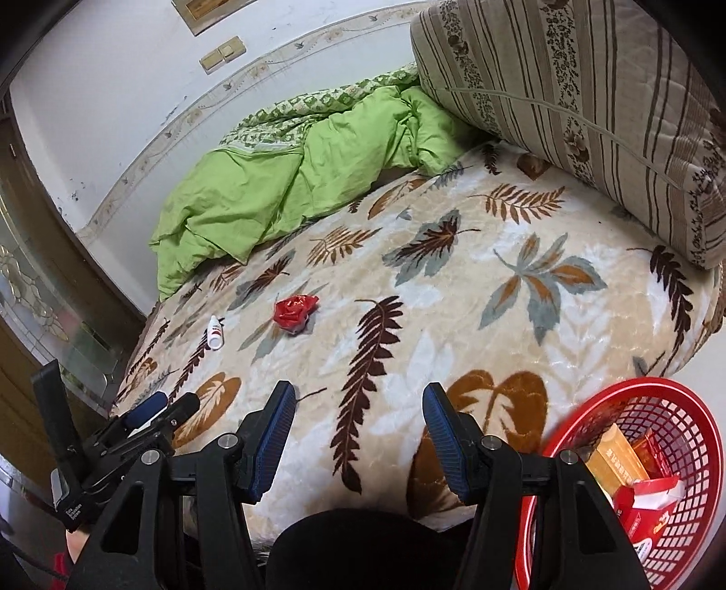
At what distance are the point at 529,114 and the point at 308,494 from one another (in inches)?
24.85

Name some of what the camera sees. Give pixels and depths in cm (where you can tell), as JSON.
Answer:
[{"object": "red mesh basket", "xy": [635, 481]}, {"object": "crumpled red wrapper", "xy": [294, 313], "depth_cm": 36.3}, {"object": "small white bottle", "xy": [214, 332], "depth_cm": 46.2}]

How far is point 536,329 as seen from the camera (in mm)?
224

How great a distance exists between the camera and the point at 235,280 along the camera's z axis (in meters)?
0.631

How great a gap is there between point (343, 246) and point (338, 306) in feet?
0.536

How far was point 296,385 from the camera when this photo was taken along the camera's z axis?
0.315m

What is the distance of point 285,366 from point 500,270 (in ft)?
0.962

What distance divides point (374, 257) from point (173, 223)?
25.98 inches

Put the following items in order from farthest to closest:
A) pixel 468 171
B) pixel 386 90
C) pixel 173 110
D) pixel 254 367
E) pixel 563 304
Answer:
pixel 173 110, pixel 386 90, pixel 468 171, pixel 254 367, pixel 563 304

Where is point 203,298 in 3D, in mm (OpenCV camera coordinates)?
(-414, -41, 669)

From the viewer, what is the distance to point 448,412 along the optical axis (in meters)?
0.095

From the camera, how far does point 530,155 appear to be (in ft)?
1.521

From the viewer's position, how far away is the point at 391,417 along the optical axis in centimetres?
23.7

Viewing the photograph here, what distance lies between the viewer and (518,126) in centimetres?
38.1

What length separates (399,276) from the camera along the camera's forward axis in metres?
0.376

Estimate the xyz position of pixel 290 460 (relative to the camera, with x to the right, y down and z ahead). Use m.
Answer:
(-0.069, 0.149, 0.250)

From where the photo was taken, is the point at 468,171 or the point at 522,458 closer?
the point at 522,458

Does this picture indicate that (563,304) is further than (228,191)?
No
